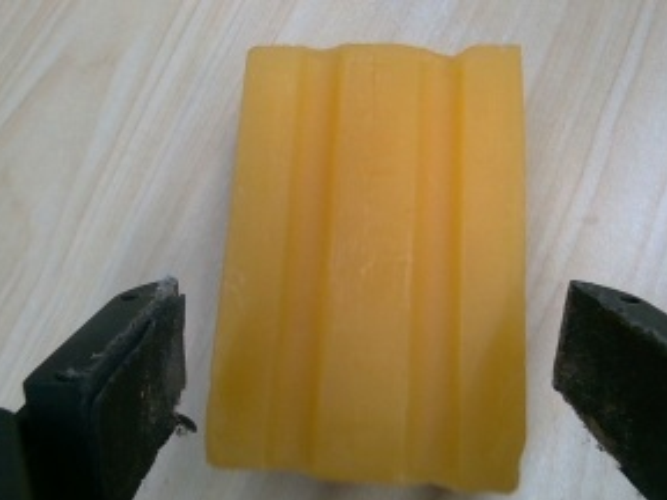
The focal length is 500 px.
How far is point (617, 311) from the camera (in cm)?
8.1
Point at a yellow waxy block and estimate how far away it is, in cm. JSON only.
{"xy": [374, 265], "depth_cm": 11.5}
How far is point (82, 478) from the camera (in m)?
0.066
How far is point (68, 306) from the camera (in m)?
0.154
